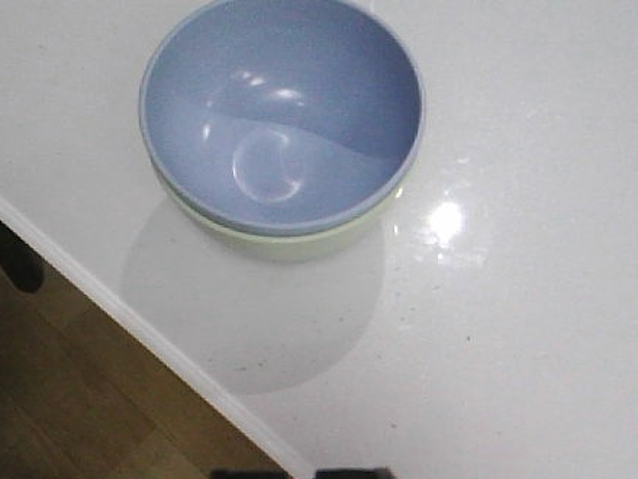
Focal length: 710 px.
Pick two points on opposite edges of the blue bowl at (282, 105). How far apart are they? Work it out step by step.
Physical size: about 13.2 cm
Opposite edges: (141, 118), (421, 118)
Size in pixels = 421 - 141 = 280 px
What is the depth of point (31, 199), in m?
0.406
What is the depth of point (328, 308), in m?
0.373
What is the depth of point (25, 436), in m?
1.158
